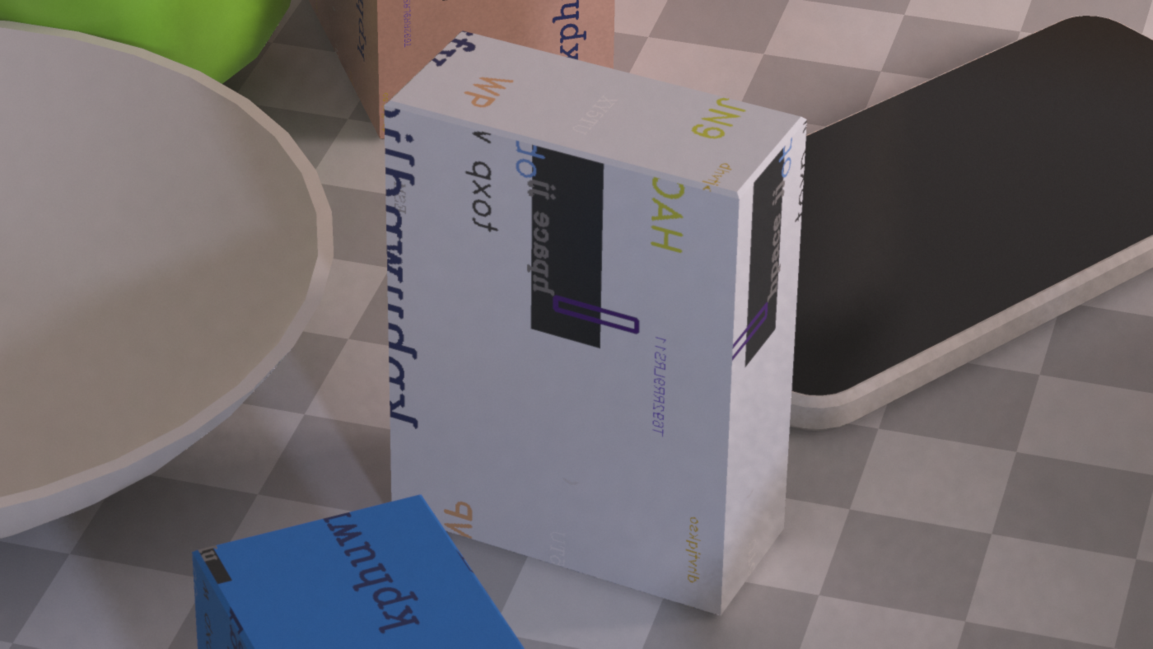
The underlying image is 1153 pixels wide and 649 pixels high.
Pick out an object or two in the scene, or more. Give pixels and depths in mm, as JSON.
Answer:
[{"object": "phone", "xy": [970, 213], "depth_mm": 762}]

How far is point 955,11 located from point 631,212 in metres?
0.244

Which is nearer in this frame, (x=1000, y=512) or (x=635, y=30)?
(x=1000, y=512)

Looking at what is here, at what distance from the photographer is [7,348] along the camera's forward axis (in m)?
0.724

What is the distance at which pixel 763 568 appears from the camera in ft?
2.218

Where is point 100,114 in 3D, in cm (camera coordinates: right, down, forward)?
(-9.8, -4.3, 75.9)

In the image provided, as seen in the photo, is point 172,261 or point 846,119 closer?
point 172,261

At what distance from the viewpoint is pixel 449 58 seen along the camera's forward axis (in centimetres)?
64.9

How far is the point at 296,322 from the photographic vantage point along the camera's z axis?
0.677m

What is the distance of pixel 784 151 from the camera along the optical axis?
2.061 feet

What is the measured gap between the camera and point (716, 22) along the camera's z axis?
84.4cm

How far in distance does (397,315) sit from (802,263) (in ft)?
0.381

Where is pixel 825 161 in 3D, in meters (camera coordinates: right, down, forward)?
(0.053, -0.034, 0.779)

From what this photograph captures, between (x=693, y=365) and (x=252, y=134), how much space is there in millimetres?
139

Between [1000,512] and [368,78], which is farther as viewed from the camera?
[368,78]

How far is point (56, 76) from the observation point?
0.763 meters

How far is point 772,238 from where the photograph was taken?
2.082 feet
